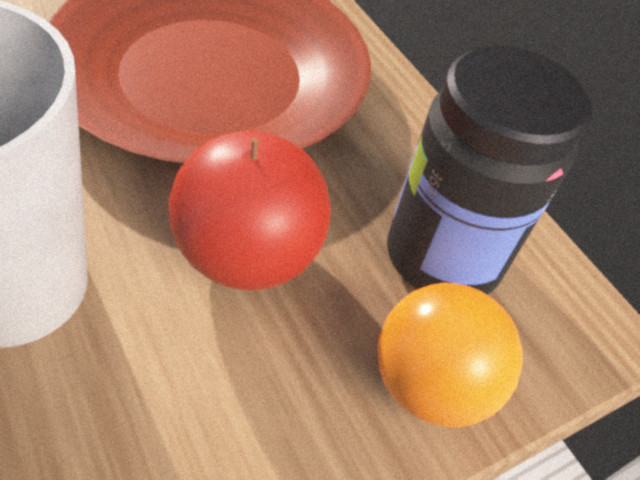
[request] So how far is the ball near (x=450, y=355) from the jar near (x=486, y=166)? Tell me briefly.
[reply] My estimate is 71 millimetres.
[request] So how far is the spot at (x=94, y=191) from the plate near (x=212, y=70)? Tell me briefly.
[reply] My estimate is 112 millimetres.
[request] So how far is the spot at (x=458, y=75) from the spot at (x=584, y=111)? Tell me briefly.
[reply] My estimate is 48 millimetres.
[request] So how far is the spot at (x=557, y=74) from the spot at (x=285, y=409)? Tell me briefly.
[reply] My estimate is 172 millimetres.
[request] So how far is the spot at (x=278, y=445) from the spot at (x=558, y=176)? Tell me briefly.
[reply] My estimate is 151 millimetres.
[request] Is the spot at (x=278, y=445) nearer to the camera than the plate near (x=212, y=70), or the other way round? Tell me briefly.
[reply] I'd say the spot at (x=278, y=445).
